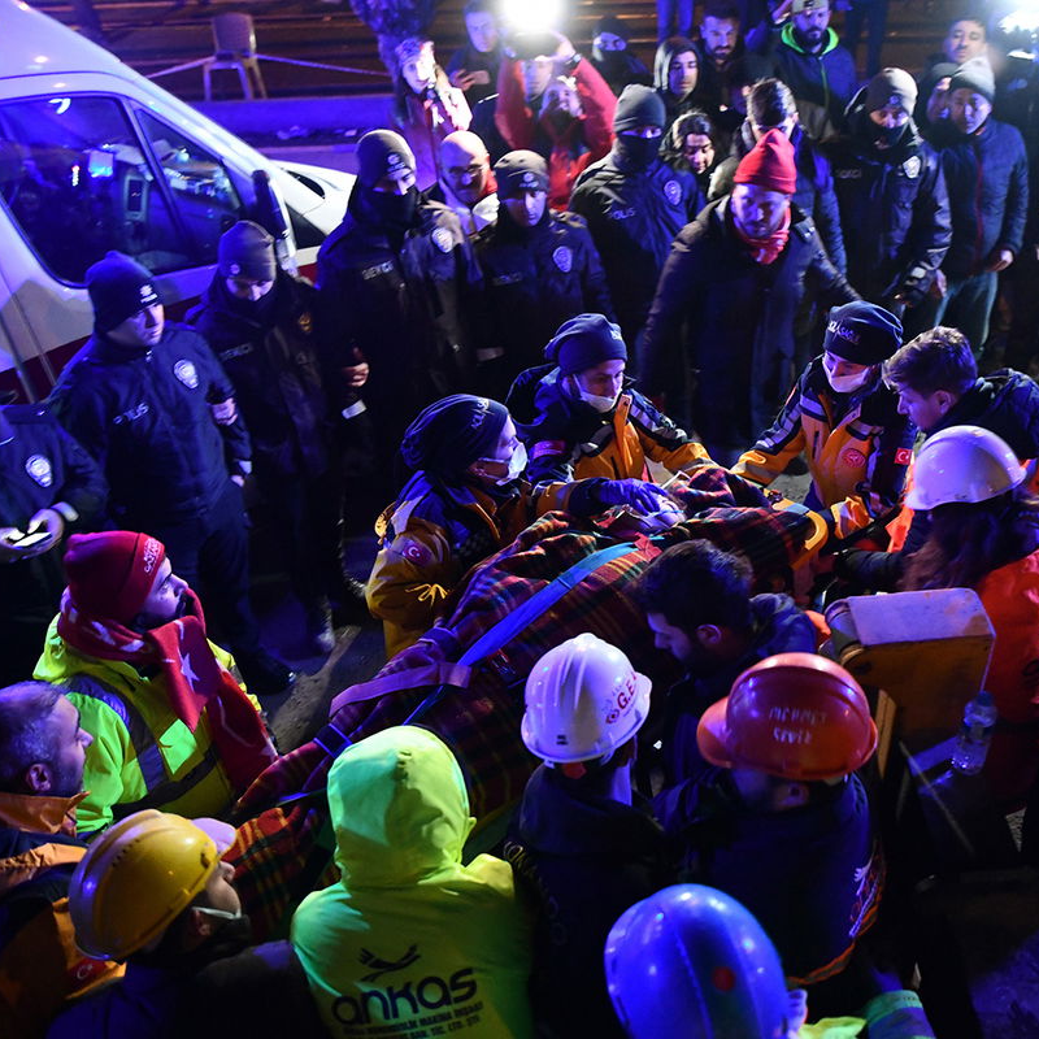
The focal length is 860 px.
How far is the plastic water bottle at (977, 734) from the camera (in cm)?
244.9
